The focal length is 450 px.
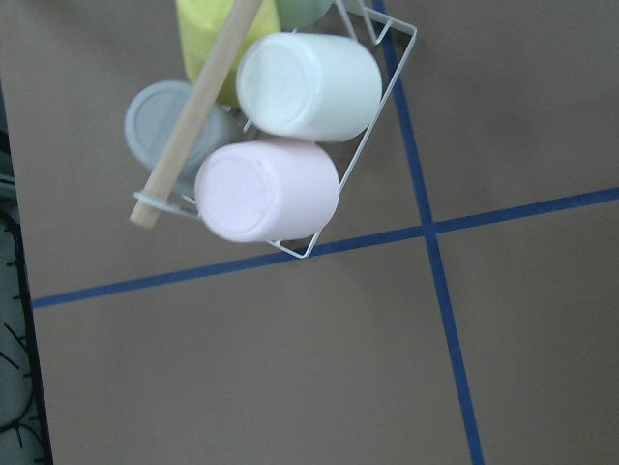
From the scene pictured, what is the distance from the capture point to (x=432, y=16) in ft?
1.316

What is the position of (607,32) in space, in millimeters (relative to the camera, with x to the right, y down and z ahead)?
(250, -170, 374)

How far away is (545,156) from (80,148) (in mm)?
439

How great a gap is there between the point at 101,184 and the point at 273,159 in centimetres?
27.1

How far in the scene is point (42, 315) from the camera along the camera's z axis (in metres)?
0.455

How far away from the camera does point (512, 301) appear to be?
378 mm

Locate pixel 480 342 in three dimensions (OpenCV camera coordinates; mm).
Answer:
(144, 91, 381)

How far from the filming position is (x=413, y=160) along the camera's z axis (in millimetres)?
398

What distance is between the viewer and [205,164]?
262 millimetres

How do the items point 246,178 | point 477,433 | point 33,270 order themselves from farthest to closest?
point 33,270 > point 477,433 > point 246,178

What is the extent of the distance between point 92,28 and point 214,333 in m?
0.335

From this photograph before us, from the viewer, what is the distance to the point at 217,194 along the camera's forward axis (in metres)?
0.261

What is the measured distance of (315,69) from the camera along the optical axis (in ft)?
0.819

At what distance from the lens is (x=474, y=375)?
0.381 meters

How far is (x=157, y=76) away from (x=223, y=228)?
0.260 m

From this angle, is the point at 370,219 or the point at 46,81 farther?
the point at 46,81

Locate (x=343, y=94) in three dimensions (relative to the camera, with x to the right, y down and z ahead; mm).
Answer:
(20, -84, 270)

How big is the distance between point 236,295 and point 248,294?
0.037ft

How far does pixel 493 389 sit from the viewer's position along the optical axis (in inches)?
14.87

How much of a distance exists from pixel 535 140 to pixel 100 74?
42.0cm

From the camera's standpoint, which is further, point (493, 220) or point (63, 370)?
point (63, 370)

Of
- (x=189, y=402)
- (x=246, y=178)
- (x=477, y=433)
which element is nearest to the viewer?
(x=246, y=178)

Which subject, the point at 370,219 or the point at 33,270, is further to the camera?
the point at 33,270
